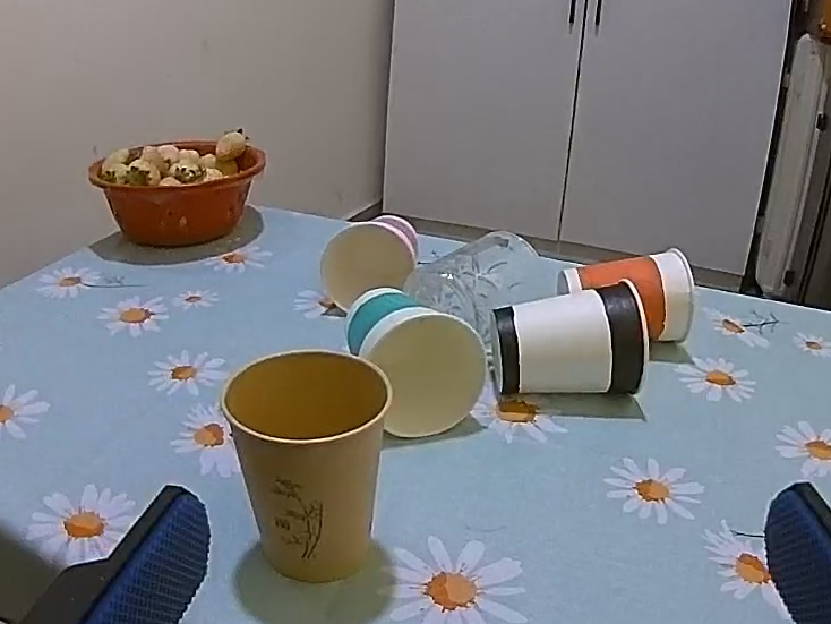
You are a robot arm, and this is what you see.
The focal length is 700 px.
Jaw opening for the brown paper cup at pixel (305, 417)? Use inches. Roughly is fine.
2 in
Could you estimate how far the brown paper cup at pixel (305, 417) is from the camera? Use inches. Roughly is fine.
12 in
How far is the red bowl at pixel (153, 212) from me, looking through this camera? Use inches. Roughly is fine.
23 in
